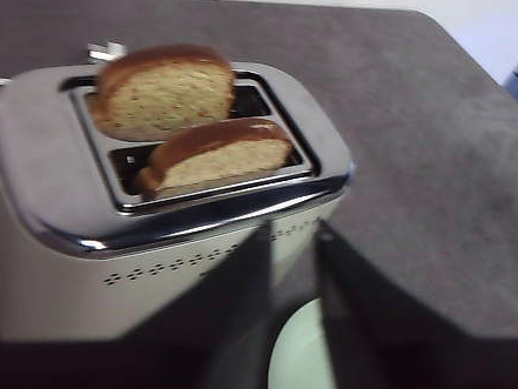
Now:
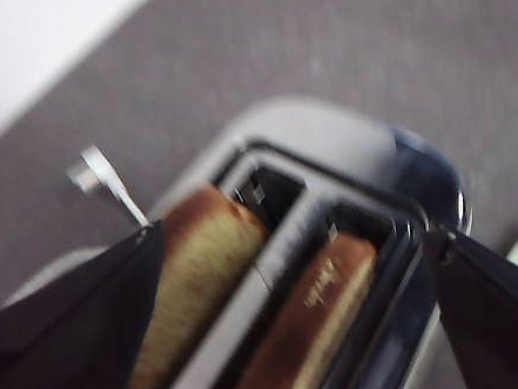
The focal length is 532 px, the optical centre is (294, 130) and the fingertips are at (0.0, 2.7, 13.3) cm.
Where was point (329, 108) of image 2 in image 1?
[310, 96]
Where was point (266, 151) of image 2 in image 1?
[261, 85]
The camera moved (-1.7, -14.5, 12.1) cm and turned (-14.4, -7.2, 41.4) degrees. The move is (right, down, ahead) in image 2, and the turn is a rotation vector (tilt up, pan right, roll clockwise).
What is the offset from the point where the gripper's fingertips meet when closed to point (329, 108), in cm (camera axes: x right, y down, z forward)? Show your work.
In image 1: (310, 96)
Lens distortion: small
Corrected for the turn = (310, 96) rotated by (14.4, 7.2, -41.4) degrees = (298, -59)
Disparity in y = -59 − 108 = -167 px
Pixels from centre = -59 − 130 = -189 px
Depth = (focal length × move down − pixels from centre × move ahead) ÷ disparity = (532 × (-14.5) − (-189) × 12.1) ÷ (-167) = (-7714 − (-2286.9)) ÷ (-167) = -5427.1 ÷ (-167) = 32.5 cm
Right of the camera = (x − centre x) × depth ÷ focal length = (329 − 294) × 32.5 ÷ 532 = 2.1 cm
Down from the camera = (y − centre y) × depth ÷ focal length = (108 − 130) × 32.5 ÷ 532 = -1.3 cm
From the fingertips = (right, down, depth) − fingertips = (2.1, -1.3, 32.5) − (0.0, 2.7, 13.3) = (2.1, -4.0, 19.2) cm
Is that point where the fingertips would close? no
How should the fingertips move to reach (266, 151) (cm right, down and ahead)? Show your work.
In image 1: (261, 85)
Lens distortion: small
Corrected for the turn = (261, 85) rotated by (14.4, 7.2, -41.4) degrees = (252, -32)
Disparity in y = -32 − 151 = -183 px
Pixels from centre = -32 − 130 = -162 px
Depth = (focal length × move down − pixels from centre × move ahead) ÷ disparity = (532 × (-14.5) − (-162) × 12.1) ÷ (-183) = (-7714 − (-1960.2)) ÷ (-183) = -5753.8 ÷ (-183) = 31.4 cm
Right of the camera = (x − centre x) × depth ÷ focal length = (266 − 294) × 31.4 ÷ 532 = -1.7 cm
Down from the camera = (y − centre y) × depth ÷ focal length = (151 − 130) × 31.4 ÷ 532 = 1.2 cm
From the fingertips = (right, down, depth) − fingertips = (-1.7, 1.2, 31.4) − (0.0, 2.7, 13.3) = (-1.7, -1.5, 18.1) cm
Is that point where the fingertips would close? no
